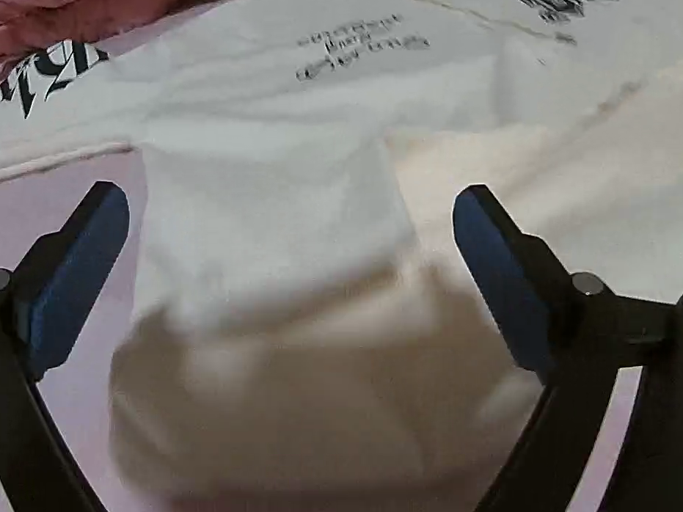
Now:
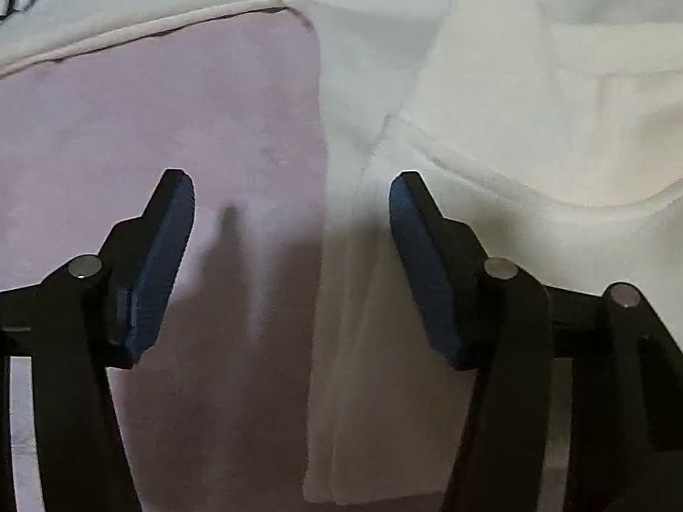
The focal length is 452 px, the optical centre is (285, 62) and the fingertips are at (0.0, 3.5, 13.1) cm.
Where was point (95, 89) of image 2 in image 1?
out of view
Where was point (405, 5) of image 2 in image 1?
[224, 146]
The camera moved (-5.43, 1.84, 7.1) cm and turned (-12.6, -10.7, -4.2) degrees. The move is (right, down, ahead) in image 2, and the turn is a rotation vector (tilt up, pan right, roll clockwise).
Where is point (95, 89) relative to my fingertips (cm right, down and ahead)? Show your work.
In image 1: out of view, so can't triangulate
Depth by eye ≈ 25.7 cm
Right of the camera ≈ -11.6 cm
Down from the camera ≈ 1.6 cm
From the fingertips = (right, down, depth) - fingertips = (-11.6, 1.6, 25.7) - (0.0, 3.5, 13.1) = (-11.6, -1.9, 12.6) cm
Between the fingers? no
